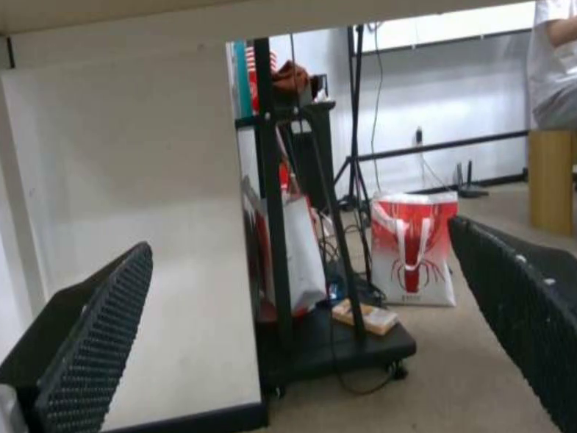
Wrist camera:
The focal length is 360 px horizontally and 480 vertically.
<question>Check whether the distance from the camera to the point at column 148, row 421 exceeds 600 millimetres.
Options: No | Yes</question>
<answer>Yes</answer>
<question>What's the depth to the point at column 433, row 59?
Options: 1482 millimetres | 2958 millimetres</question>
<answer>2958 millimetres</answer>
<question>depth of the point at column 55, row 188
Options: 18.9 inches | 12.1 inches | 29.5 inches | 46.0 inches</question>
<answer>29.5 inches</answer>
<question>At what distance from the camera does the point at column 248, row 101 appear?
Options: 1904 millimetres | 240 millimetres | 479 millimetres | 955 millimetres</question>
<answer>955 millimetres</answer>
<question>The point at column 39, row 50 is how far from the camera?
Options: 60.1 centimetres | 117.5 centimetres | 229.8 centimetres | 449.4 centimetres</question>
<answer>60.1 centimetres</answer>
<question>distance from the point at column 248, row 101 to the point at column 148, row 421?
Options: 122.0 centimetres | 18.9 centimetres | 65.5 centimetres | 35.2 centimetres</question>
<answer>65.5 centimetres</answer>
